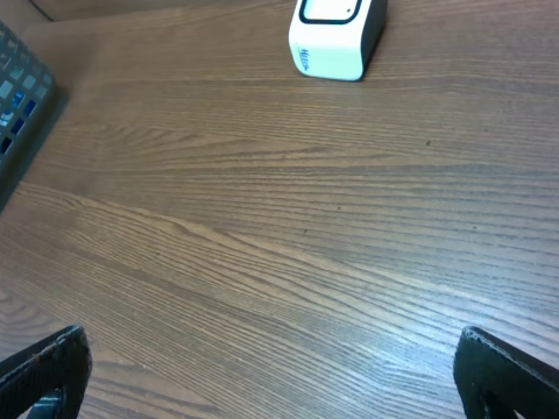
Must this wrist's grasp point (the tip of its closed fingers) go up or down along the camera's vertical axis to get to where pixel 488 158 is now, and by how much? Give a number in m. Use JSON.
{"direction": "up", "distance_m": 0.081}

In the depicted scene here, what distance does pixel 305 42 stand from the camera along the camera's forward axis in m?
0.429

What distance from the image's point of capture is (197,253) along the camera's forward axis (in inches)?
16.84

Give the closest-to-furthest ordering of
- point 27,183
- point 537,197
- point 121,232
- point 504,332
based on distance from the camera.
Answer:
point 504,332, point 537,197, point 121,232, point 27,183

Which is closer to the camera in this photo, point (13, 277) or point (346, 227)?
point (346, 227)

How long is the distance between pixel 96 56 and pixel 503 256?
74.2 cm

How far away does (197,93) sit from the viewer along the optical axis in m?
0.546

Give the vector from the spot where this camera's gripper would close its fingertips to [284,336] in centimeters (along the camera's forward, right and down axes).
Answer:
(25.7, 0.7, 8.4)

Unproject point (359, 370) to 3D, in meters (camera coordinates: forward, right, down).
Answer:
(0.317, 0.066, 0.135)

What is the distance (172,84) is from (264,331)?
40.8 centimetres

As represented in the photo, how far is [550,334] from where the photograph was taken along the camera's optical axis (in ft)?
0.920

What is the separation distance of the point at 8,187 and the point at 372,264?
59.6cm

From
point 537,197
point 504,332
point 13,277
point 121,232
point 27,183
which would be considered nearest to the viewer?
point 504,332

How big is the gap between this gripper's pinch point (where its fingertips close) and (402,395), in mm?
253

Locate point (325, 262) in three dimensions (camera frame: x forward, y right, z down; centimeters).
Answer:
(36.8, 4.4, 5.1)

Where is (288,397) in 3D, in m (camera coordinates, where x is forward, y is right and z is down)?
(0.328, 0.007, 0.164)

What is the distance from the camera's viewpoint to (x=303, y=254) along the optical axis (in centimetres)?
38.0

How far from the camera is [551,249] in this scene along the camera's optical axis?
0.303 meters

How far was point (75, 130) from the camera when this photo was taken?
24.72 inches

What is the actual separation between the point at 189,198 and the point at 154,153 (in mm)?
110

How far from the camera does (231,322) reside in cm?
37.7

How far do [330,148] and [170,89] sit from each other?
0.974 ft

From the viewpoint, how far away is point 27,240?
552 mm

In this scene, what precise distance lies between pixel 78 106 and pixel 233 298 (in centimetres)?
49.2

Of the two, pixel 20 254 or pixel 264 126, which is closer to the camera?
pixel 264 126

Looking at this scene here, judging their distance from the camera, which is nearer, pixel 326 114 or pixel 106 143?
pixel 326 114

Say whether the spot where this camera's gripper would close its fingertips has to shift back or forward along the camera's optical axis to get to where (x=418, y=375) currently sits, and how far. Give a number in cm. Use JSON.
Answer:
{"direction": "forward", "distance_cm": 20.5}
